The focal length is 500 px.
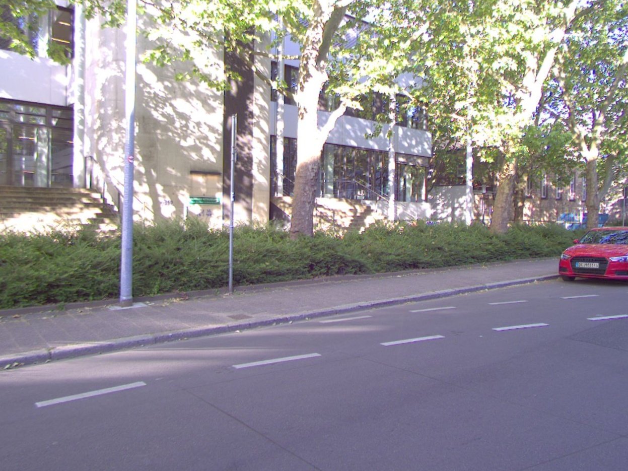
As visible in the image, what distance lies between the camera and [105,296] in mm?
7958

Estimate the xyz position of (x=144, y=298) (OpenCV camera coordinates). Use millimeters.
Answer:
(-2831, 1011, 8330)

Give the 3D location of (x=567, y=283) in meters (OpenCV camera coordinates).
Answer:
(6.16, 1.12, 12.41)

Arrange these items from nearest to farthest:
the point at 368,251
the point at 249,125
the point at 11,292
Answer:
the point at 11,292 → the point at 368,251 → the point at 249,125

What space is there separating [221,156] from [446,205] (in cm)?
3027

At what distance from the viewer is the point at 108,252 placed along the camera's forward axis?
850 cm

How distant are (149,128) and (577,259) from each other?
43.7ft

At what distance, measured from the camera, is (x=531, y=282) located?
1265cm

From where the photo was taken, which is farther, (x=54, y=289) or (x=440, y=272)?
(x=440, y=272)

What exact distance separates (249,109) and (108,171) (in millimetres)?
5768

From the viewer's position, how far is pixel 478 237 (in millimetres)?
16171

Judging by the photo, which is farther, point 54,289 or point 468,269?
point 468,269

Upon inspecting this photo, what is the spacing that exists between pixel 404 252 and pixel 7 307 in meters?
9.08

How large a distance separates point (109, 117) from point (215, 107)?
3.77m

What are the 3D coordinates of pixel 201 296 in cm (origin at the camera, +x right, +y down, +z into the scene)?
(-199, 103, 881)

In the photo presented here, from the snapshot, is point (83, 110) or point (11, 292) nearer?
point (11, 292)

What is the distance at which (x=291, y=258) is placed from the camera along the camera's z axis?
420 inches

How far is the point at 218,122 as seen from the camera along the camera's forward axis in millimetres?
18210

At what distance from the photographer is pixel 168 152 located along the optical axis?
55.6 ft

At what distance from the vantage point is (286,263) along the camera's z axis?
10459mm

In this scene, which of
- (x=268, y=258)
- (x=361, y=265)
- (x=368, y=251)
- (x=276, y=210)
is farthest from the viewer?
(x=276, y=210)

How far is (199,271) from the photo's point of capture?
9155 millimetres

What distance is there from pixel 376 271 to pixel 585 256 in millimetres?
5256
